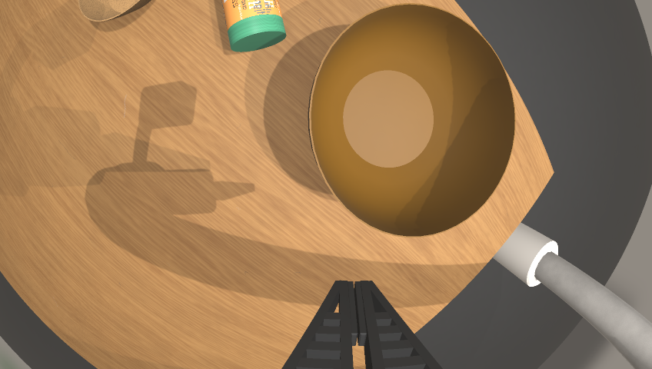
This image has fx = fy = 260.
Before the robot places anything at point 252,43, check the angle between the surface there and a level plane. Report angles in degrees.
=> 90
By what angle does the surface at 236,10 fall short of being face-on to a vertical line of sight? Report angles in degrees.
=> 27
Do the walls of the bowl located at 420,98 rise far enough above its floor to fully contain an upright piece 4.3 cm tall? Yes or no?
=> Yes
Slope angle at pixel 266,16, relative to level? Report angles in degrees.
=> 28
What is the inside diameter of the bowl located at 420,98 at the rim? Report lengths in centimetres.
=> 16.6
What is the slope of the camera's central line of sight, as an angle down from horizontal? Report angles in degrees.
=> 73
